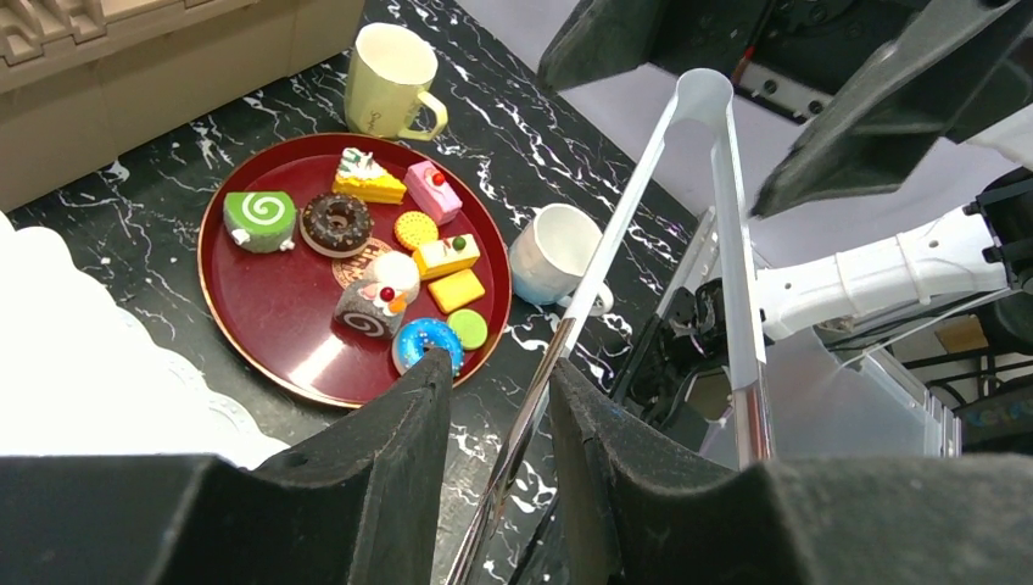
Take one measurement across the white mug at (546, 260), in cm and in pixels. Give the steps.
Actual size ≈ 11.5 cm
Edge pixels: (526, 301), (573, 207)
Apparent size = √((573 - 526)² + (301 - 207)²) = 105 px
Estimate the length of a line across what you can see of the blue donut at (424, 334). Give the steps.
Actual size ≈ 6.5 cm
Edge pixels: (392, 345), (460, 348)
Apparent size = √((460 - 392)² + (348 - 345)²) = 68 px
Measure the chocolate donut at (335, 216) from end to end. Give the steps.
Actual size ≈ 6.5 cm
Edge pixels: (302, 214), (369, 236)
Apparent size = √((369 - 302)² + (236 - 214)²) = 71 px
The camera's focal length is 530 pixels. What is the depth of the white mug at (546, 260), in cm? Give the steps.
Distance = focal length · actual size / apparent size = 530 · 11.5 / 105 = 58.0 cm
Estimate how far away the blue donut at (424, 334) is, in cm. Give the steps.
Distance = focal length · actual size / apparent size = 530 · 6.5 / 68 = 50.7 cm
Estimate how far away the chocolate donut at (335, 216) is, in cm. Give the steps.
Distance = focal length · actual size / apparent size = 530 · 6.5 / 71 = 48.5 cm
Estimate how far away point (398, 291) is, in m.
0.481
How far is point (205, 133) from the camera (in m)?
0.525
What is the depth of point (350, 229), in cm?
51.0
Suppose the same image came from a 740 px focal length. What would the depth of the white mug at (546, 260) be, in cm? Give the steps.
Distance = focal length · actual size / apparent size = 740 · 11.5 / 105 = 81.0 cm
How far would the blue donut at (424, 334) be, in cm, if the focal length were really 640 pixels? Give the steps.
Distance = focal length · actual size / apparent size = 640 · 6.5 / 68 = 61.2 cm
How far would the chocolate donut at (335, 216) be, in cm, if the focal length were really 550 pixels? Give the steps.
Distance = focal length · actual size / apparent size = 550 · 6.5 / 71 = 50.4 cm
